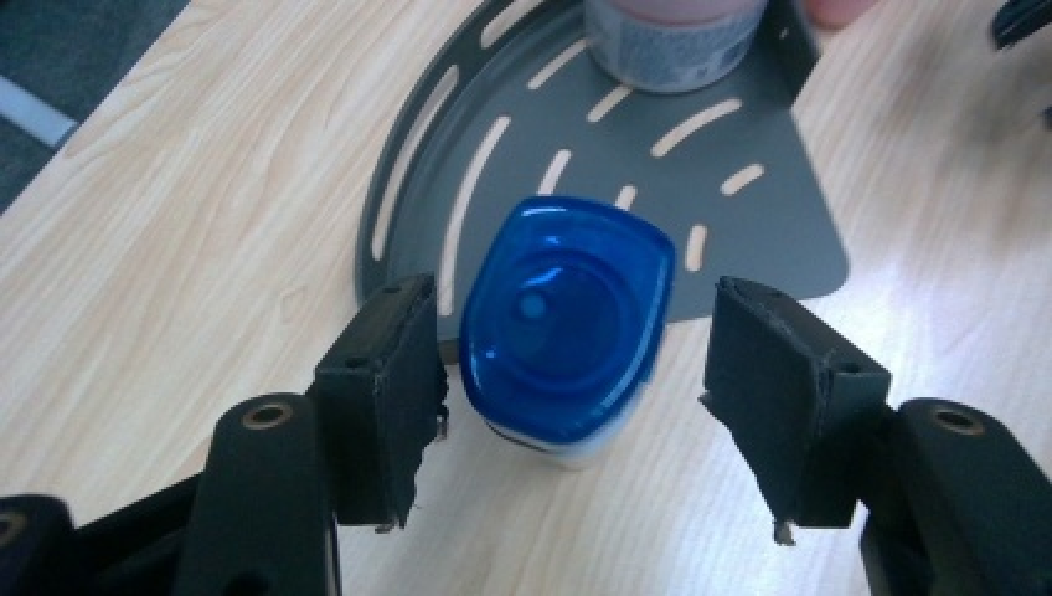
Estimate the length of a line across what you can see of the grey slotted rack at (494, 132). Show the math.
Actual size ≈ 21.4 cm
Edge pixels: (373, 180), (800, 140)
Apparent size = sqrt((800 - 373)^2 + (180 - 140)^2) = 429 px
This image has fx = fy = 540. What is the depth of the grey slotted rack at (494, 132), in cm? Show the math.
Distance = focal length * actual size / apparent size = 540 * 21.4 / 429 = 26.9 cm
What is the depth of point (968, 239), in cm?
25.1
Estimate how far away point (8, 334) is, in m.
0.286
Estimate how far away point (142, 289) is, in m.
0.287
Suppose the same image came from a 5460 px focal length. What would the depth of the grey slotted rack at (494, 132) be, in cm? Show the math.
Distance = focal length * actual size / apparent size = 5460 * 21.4 / 429 = 272.4 cm
